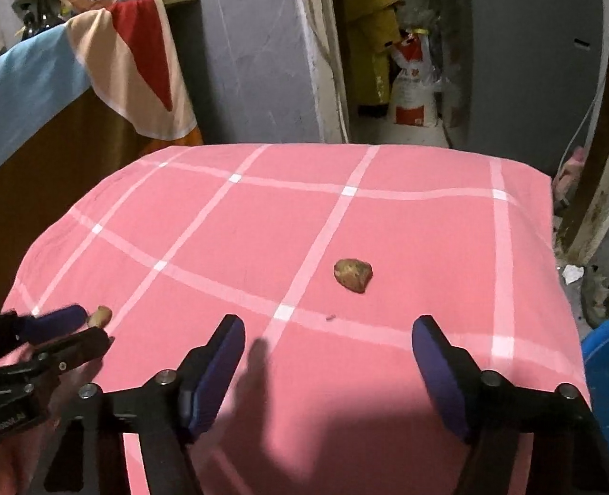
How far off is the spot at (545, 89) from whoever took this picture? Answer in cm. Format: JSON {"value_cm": 56.4}
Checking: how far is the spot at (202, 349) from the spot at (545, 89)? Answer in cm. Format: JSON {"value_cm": 104.2}
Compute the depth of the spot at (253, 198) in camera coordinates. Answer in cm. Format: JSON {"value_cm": 22.7}
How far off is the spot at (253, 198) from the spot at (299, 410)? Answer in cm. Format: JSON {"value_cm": 16.4}
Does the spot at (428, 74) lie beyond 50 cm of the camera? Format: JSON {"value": true}
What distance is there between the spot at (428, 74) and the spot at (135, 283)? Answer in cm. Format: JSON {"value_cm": 144.5}
